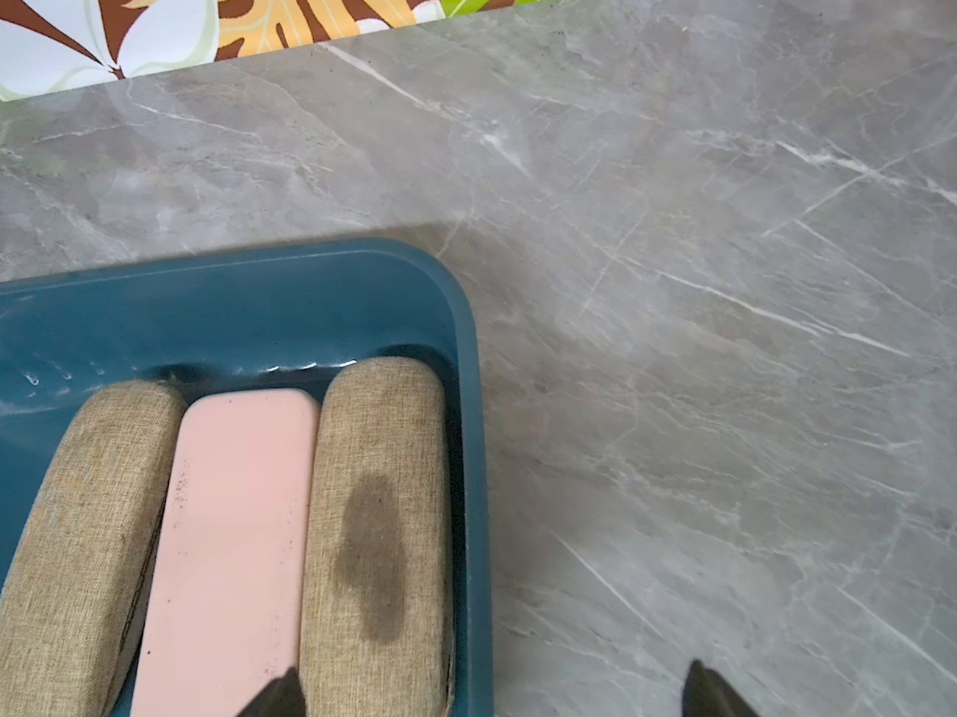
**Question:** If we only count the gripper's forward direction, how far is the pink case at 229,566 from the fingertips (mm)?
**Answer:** 103 mm

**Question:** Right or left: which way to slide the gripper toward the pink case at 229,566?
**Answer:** Left

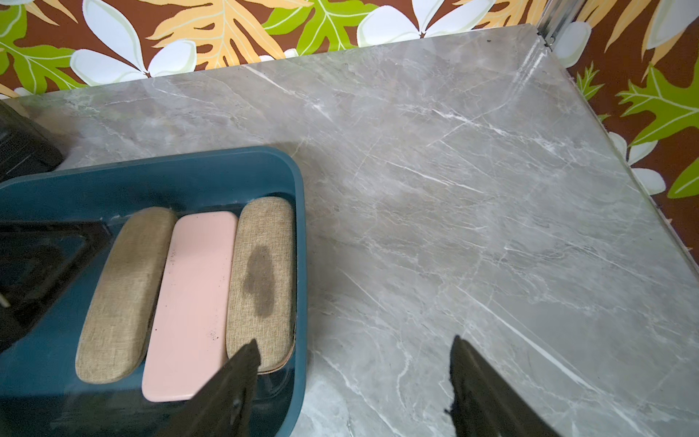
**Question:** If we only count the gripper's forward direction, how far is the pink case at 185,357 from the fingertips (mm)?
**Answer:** 78 mm

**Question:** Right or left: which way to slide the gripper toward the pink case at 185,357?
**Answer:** Left

